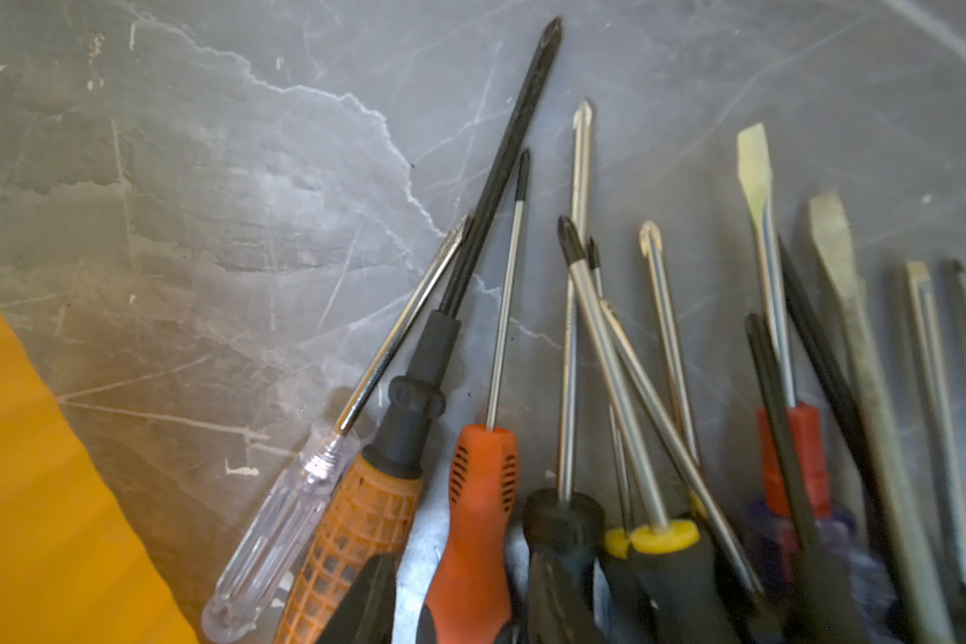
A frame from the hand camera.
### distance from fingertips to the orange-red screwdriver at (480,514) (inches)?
about 0.6 inches

